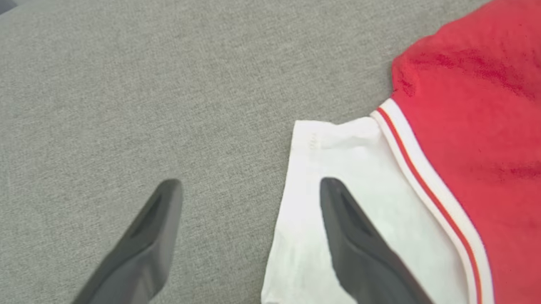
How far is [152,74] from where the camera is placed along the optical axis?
251 millimetres

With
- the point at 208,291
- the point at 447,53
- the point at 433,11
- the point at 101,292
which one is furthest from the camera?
the point at 433,11

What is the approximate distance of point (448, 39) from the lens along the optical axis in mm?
229

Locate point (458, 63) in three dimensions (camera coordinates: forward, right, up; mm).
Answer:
(227, 116, 54)

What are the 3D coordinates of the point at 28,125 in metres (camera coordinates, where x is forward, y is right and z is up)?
(0.249, -0.184, 0.021)

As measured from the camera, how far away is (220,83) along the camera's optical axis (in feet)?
0.80

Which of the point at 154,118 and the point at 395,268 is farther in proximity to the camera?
the point at 154,118

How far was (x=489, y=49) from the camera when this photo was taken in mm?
222

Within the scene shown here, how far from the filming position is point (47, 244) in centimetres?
22.1

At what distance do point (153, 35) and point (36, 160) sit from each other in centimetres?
12.8

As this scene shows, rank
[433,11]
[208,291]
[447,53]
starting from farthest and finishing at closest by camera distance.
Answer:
[433,11] → [447,53] → [208,291]

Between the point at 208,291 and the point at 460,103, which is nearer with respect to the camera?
the point at 208,291

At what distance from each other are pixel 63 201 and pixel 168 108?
0.321ft

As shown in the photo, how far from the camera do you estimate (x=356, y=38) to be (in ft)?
0.82

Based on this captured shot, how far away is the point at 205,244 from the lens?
213mm

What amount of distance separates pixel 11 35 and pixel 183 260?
0.26 metres

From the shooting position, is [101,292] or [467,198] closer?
[101,292]

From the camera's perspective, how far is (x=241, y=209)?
0.716ft

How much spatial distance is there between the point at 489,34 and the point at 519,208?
0.346 ft

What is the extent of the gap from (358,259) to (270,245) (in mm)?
139

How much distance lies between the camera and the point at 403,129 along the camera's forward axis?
0.22 m

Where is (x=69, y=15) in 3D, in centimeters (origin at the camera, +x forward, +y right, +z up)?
(28.3, -17.0, 11.7)
